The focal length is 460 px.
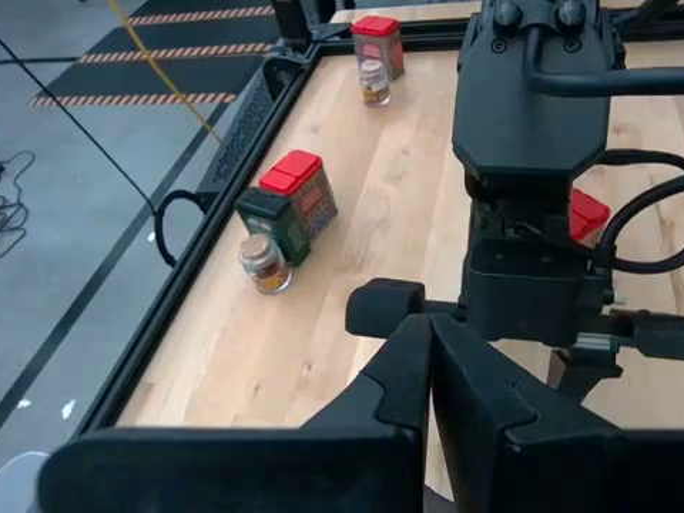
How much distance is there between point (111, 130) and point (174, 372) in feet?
8.314

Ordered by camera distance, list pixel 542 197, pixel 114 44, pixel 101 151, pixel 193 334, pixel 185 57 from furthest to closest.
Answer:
pixel 114 44, pixel 185 57, pixel 101 151, pixel 193 334, pixel 542 197

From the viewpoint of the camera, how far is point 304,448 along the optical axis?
0.114 feet

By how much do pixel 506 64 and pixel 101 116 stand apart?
3.032 meters

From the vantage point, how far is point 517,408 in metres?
0.061

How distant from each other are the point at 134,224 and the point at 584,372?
6.790 ft

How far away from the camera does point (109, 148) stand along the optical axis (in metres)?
2.496

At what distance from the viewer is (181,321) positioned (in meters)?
0.503

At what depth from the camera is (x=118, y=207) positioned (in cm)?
213.7

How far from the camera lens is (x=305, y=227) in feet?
1.680

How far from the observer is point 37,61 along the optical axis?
3.498 meters

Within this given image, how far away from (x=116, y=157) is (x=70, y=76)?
3.958 ft

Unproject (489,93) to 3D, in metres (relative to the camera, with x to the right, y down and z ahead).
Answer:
(0.057, -0.063, 0.175)

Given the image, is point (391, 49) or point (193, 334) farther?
point (391, 49)

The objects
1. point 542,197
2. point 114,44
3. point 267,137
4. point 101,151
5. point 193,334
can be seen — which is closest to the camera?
point 542,197

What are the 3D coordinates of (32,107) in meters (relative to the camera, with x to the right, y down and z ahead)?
(-1.892, -0.913, 2.996)

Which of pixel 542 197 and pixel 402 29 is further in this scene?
pixel 402 29

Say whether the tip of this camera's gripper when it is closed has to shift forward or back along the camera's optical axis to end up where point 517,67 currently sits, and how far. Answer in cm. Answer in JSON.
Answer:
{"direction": "forward", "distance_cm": 6.4}

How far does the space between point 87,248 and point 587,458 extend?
7.306 feet

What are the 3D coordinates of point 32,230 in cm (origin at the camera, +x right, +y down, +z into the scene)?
(-137.0, -11.6, 216.5)

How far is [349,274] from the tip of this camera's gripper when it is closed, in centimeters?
38.6

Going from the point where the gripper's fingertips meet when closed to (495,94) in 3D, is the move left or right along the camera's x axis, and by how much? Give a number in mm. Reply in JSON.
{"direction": "right", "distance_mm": 40}

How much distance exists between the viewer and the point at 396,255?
0.496 metres

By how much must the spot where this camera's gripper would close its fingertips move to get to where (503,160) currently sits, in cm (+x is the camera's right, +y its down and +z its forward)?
(4.3, -5.7, 6.6)

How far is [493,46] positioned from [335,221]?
38.1 cm

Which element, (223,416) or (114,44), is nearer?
(223,416)

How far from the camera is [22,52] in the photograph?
3622 millimetres
